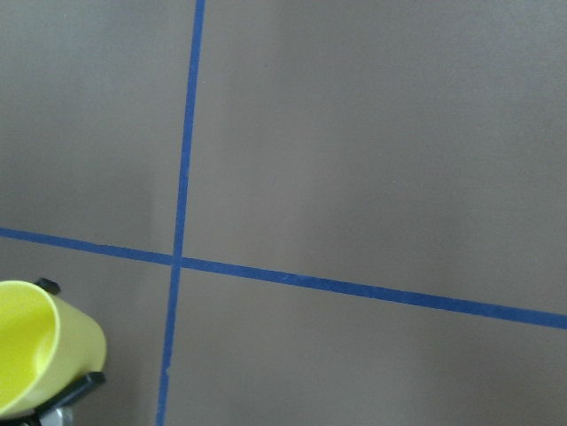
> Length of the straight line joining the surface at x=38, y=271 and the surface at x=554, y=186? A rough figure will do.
0.50 m
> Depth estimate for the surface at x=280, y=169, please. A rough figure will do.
0.36 m
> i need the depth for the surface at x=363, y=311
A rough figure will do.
0.33 m
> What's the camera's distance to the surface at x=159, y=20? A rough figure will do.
0.41 m
